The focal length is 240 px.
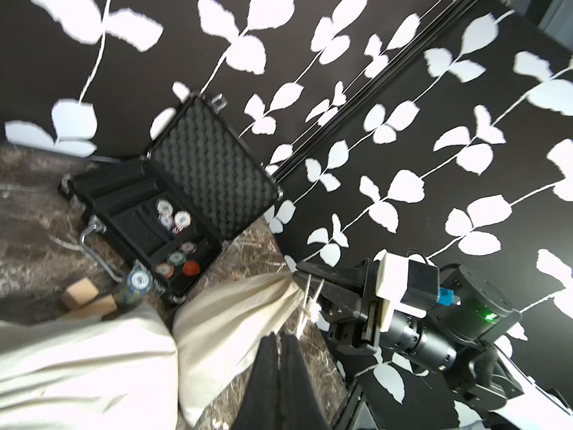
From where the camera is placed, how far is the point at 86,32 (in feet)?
1.187

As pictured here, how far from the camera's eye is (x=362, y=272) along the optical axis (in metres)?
0.291

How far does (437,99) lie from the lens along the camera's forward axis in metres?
0.742

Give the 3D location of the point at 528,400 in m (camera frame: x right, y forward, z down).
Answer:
(0.305, 0.320, 0.219)

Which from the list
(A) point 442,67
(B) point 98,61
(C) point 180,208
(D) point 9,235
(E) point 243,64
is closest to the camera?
(D) point 9,235

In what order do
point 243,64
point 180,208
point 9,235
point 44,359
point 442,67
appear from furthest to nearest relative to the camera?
point 442,67 → point 180,208 → point 243,64 → point 9,235 → point 44,359

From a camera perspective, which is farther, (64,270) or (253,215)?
(253,215)

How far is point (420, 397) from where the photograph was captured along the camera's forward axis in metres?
0.741

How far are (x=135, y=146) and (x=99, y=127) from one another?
90mm

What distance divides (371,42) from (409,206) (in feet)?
1.532

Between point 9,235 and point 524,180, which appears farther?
point 524,180

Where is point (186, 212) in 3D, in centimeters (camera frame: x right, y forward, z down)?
(-25.9, 60.9, -0.7)

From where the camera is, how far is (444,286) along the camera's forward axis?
0.277m

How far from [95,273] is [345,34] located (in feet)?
2.432

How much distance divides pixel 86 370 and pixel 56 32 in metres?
0.443

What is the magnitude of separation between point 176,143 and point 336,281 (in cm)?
50.0

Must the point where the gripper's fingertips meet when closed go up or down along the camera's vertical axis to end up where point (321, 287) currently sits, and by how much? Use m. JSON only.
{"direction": "down", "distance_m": 0.029}

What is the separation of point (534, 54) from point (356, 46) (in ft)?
1.484

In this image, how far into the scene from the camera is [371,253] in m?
0.829

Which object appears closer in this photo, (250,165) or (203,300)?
(203,300)

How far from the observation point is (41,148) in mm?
462

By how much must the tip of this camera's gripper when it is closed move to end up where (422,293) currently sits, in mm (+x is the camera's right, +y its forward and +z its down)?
(118, 114, 14)

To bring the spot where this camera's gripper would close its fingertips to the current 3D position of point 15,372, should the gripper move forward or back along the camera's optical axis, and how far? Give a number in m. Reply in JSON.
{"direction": "forward", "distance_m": 0.096}

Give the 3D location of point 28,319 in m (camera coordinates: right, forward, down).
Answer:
(-0.348, 0.315, 0.131)

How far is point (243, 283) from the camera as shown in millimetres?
367

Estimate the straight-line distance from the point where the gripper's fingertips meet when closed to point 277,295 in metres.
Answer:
0.246

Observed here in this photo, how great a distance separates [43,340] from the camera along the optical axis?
0.721 feet
